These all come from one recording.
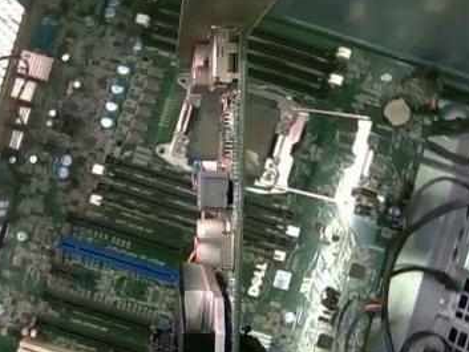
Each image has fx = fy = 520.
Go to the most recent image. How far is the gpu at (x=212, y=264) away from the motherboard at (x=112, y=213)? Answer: Straight line: 250 mm.
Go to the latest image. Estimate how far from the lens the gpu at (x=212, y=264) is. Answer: Approximately 149 mm.
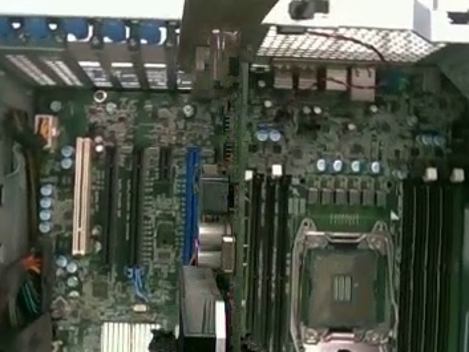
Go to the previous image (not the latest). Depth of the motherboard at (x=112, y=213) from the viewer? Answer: 384 mm from the camera.
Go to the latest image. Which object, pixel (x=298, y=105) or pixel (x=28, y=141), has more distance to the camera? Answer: Pixel (x=298, y=105) is further away.
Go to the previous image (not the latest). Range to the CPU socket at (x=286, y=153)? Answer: 391 mm, roughly.
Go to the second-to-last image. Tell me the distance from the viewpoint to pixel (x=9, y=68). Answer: Maybe 346 mm.
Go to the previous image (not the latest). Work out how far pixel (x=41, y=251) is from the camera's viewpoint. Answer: It's roughly 380 mm from the lens.
